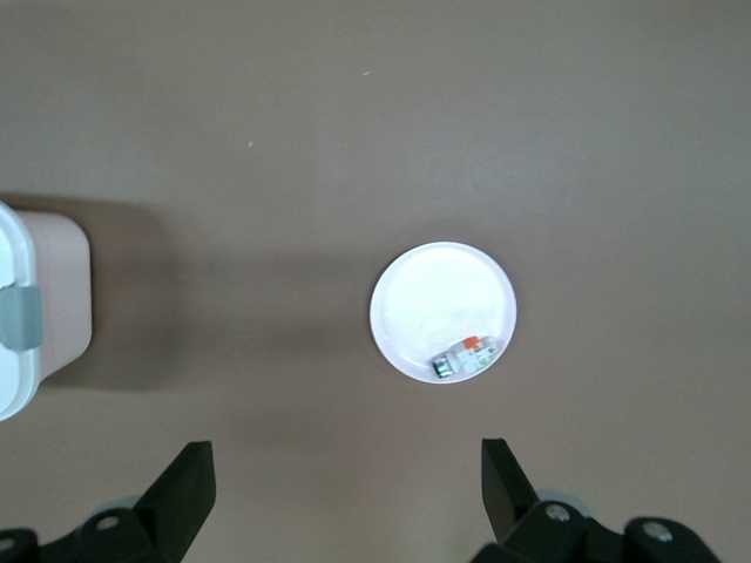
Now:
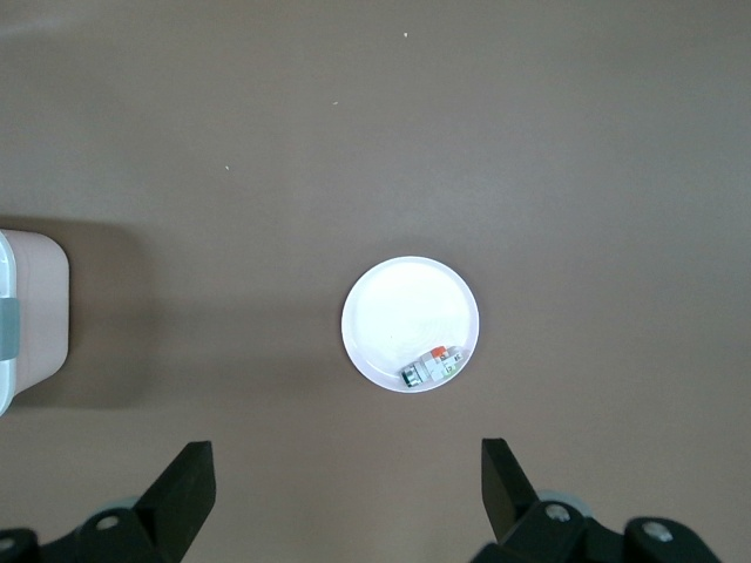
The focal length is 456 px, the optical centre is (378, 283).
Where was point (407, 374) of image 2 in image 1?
[438, 365]
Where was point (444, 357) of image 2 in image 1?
[477, 348]
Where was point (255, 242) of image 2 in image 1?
[280, 224]
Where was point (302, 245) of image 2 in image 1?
[329, 228]
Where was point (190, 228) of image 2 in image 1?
[212, 208]
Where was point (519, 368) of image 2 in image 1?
[556, 361]
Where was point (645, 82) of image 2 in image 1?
[718, 47]
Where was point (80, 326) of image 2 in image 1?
[103, 309]
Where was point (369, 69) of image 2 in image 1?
[403, 35]
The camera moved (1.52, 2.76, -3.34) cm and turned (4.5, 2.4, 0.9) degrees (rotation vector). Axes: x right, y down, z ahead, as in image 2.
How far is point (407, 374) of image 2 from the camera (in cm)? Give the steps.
In image 1: (438, 365)
Lens distortion: small
Corrected for the turn = (438, 365) rotated by (-4.5, -2.4, -0.9) degrees = (421, 401)
Parallax in y = 401 - 374 = 27 px
Pixels from centre = 401 - 283 = 118 px
Depth = (focal length × move down - pixels from centre × move ahead) / parallax = (456 × 2.76 - 118 × (-3.34)) / 27 = (1258.56 - (-394.12)) / 27 = 1652.68 / 27 = 61.2 cm
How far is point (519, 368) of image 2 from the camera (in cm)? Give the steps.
In image 1: (556, 361)
Lens distortion: small
Corrected for the turn = (556, 361) rotated by (-4.5, -2.4, -0.9) degrees = (539, 394)
Parallax in y = 394 - 368 = 26 px
Pixels from centre = 394 - 283 = 111 px
Depth = (focal length × move down - pixels from centre × move ahead) / parallax = (456 × 2.76 - 111 × (-3.34)) / 26 = (1258.56 - (-370.74)) / 26 = 1629.3 / 26 = 62.7 cm
